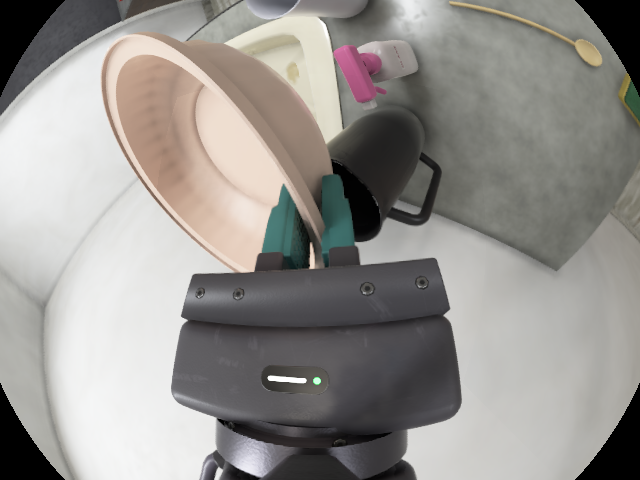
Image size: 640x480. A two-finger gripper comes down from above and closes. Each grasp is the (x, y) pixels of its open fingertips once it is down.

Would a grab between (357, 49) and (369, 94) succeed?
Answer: No

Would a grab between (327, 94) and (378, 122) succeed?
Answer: No

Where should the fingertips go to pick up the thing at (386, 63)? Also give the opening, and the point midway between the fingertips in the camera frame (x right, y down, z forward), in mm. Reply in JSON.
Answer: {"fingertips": [[334, 59], [393, 81]], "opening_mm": 82, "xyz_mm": [51, -206, 192]}

